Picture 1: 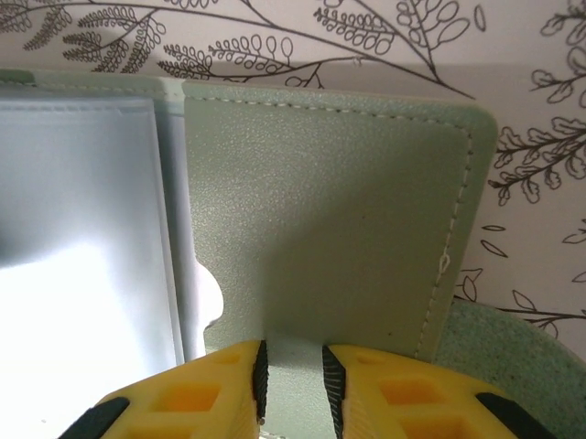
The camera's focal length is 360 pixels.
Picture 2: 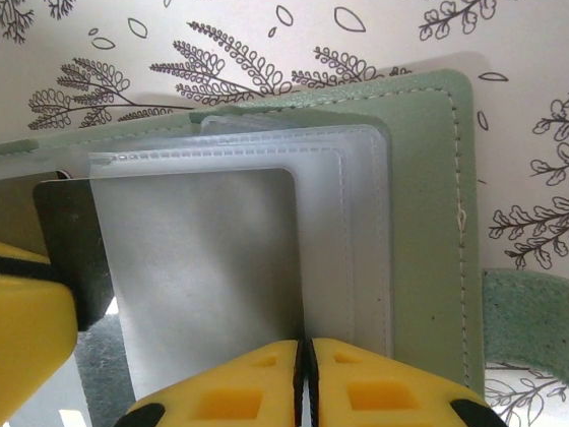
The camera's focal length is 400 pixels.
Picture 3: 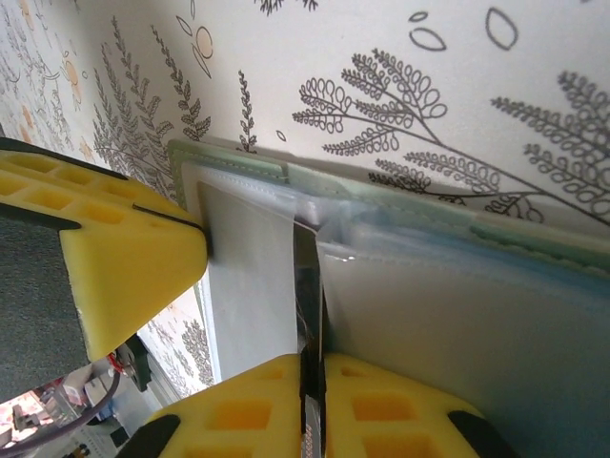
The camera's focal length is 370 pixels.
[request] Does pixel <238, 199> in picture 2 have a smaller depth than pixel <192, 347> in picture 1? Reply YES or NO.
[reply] YES.
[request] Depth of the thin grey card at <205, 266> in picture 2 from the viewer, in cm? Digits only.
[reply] 9
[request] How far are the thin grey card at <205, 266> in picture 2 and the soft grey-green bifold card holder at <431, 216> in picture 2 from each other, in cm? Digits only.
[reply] 5
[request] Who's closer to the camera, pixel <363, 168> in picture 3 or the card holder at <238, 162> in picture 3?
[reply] pixel <363, 168> in picture 3
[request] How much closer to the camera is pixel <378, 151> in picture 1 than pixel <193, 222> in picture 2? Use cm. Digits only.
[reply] 2
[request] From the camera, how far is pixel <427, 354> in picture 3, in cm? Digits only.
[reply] 7
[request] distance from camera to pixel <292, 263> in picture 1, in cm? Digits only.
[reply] 8
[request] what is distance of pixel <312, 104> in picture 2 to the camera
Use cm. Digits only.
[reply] 8
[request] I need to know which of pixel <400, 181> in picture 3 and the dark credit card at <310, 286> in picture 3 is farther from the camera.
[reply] dark credit card at <310, 286> in picture 3
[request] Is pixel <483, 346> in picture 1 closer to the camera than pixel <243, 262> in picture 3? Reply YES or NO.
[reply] YES.
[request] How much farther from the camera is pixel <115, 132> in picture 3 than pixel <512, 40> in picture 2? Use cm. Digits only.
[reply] 10
